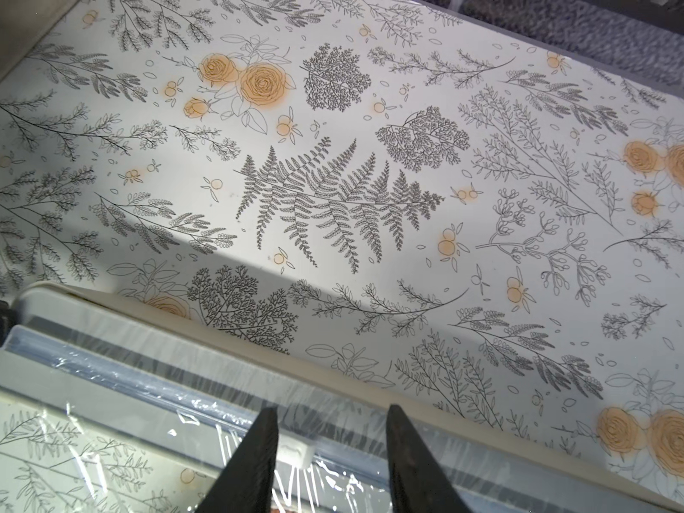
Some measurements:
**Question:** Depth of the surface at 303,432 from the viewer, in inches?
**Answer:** 5.3 in

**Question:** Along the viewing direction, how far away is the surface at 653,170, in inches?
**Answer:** 10.2 in

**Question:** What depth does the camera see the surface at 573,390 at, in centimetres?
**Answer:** 21.0 cm

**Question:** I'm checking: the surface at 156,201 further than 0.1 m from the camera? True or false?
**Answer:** true

